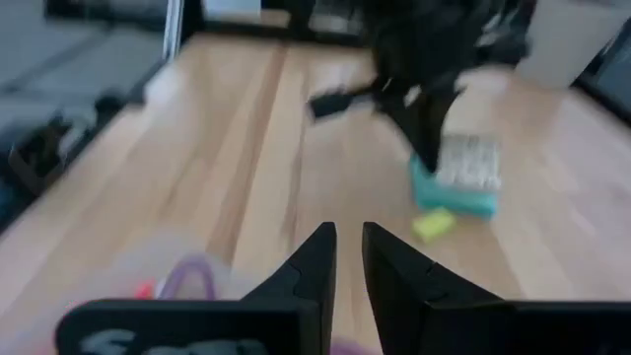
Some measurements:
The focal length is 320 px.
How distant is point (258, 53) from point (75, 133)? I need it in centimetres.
32.5 cm

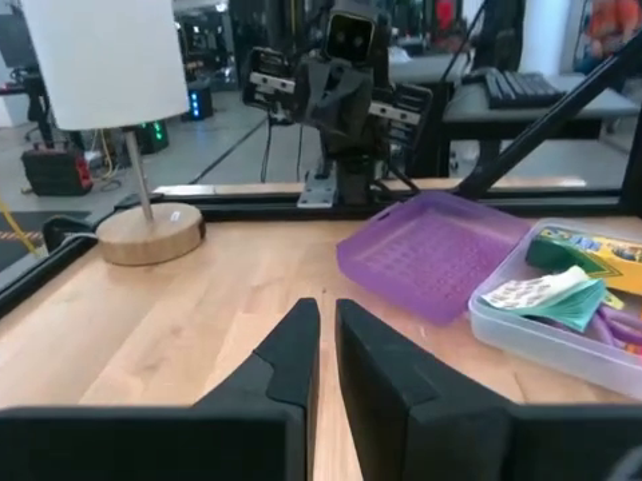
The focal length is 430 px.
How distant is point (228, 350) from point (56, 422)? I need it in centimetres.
35.0 cm

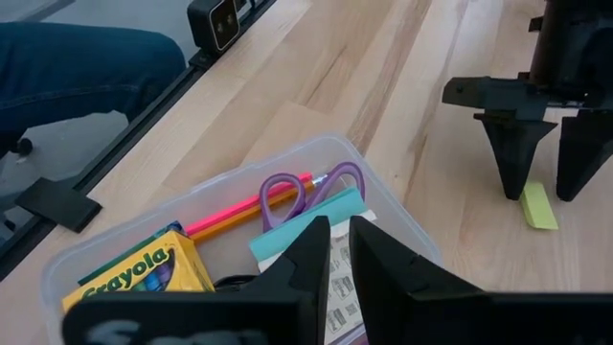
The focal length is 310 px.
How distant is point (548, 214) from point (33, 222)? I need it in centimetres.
40.6 cm

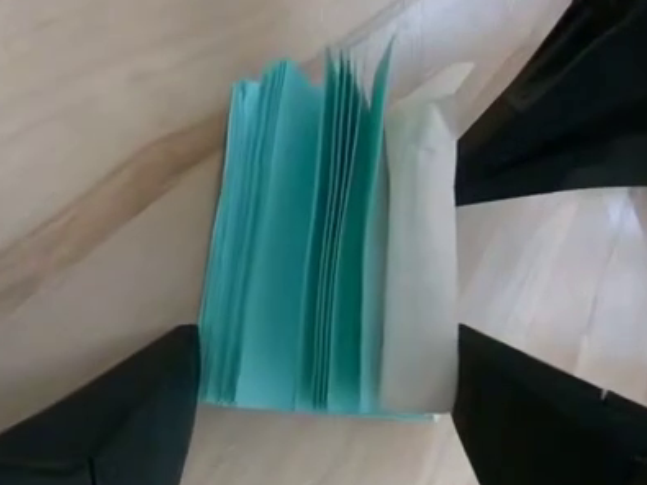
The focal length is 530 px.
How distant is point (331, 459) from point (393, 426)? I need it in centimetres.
2.8 cm

